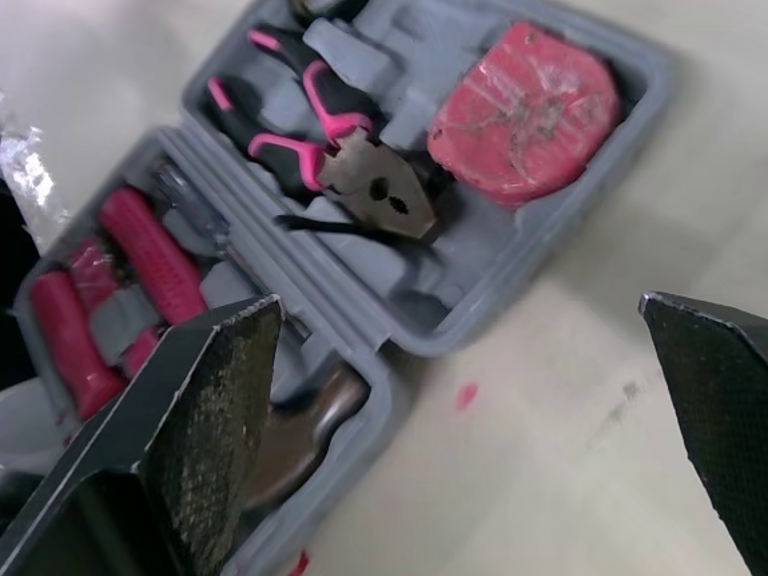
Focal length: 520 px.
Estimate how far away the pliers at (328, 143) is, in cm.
20.9
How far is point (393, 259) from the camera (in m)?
0.18
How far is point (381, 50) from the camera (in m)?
0.22
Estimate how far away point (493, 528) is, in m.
0.16
